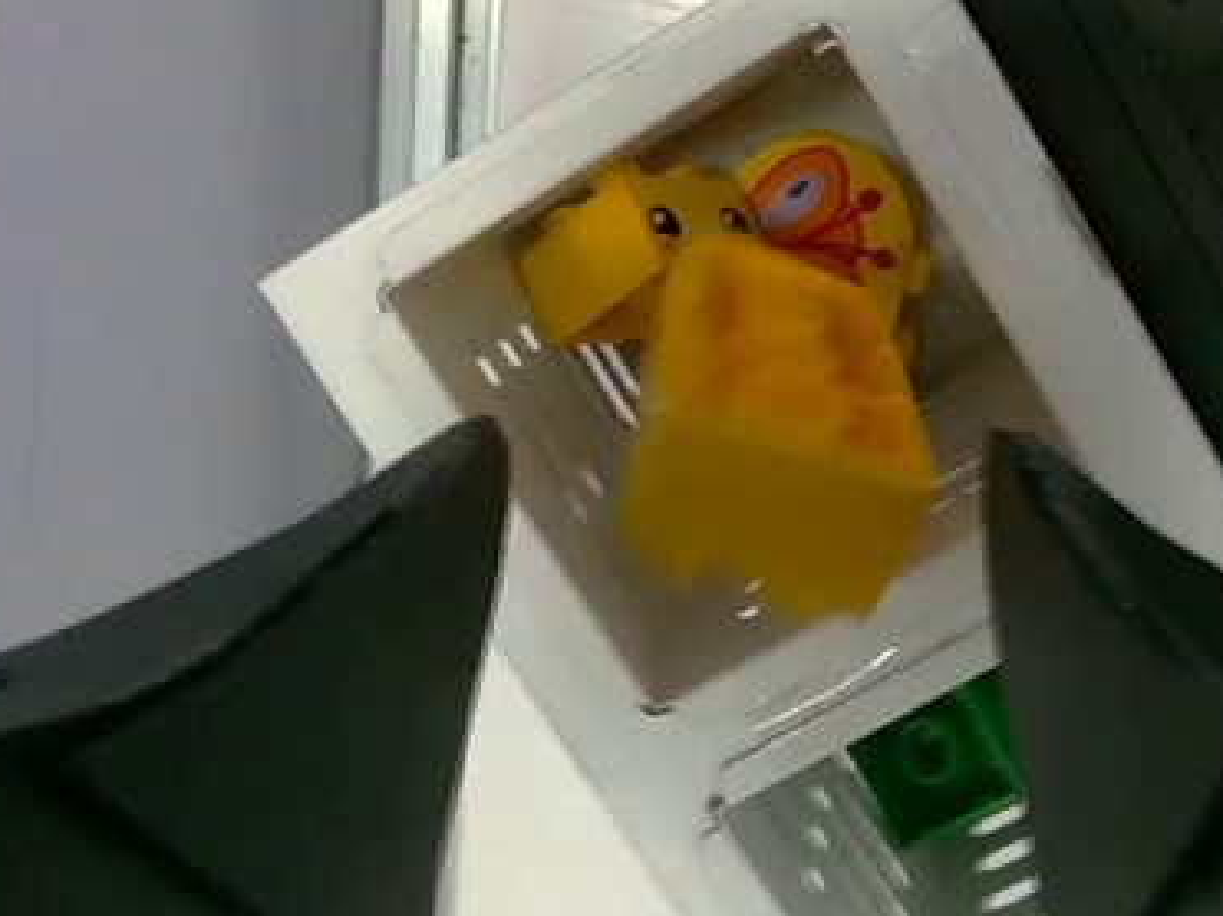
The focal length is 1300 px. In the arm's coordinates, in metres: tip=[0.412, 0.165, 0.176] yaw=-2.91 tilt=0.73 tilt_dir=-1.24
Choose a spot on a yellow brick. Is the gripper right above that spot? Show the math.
Yellow brick: at (773, 423)
Where the gripper would land: (742, 446)
Error right in the image ≈ 0.004 m
Error up in the image ≈ 0.002 m
Image right, in the arm's axes = (cos(yaw), sin(yaw)) = (cos(-2.91), sin(-2.91)) = (-0.973, -0.230)
Image up, in the arm's axes = (-sin(yaw), cos(yaw)) = (0.230, -0.973)
Move = error right × image right + error up × image up = 0.004 × (-0.973, -0.230) + 0.002 × (0.230, -0.973) = (-0.003, -0.003) m
New position = tip + move = (0.412, 0.165) + (-0.003, -0.003) = (0.409, 0.162) m
Length of the move = √((-0.003)² + (-0.003)²) = 0.004 m
Lined up (within 0.02 m)? 0.004 < 0.02, so yes
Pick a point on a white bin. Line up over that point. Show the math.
White bin: at (571, 133)
Where the gripper would land: (742, 446)
Error right in the image ≈ -0.028 m
Error up in the image ≈ 0.034 m
Image right, in the arm's axes = (cos(yaw), sin(yaw)) = (cos(-2.91), sin(-2.91)) = (-0.973, -0.230)
Image up, in the arm's axes = (-sin(yaw), cos(yaw)) = (0.230, -0.973)
Move = error right × image right + error up × image up = -0.028 × (-0.973, -0.230) + 0.034 × (0.230, -0.973) = (0.035, -0.027) m
New position = tip + move = (0.412, 0.165) + (0.035, -0.027) = (0.447, 0.138) m
Length of the move = √(0.035² + (-0.027)²) = 0.044 m
Lined up before moving (within 0.02 m)? 0.044 ≥ 0.02, so no
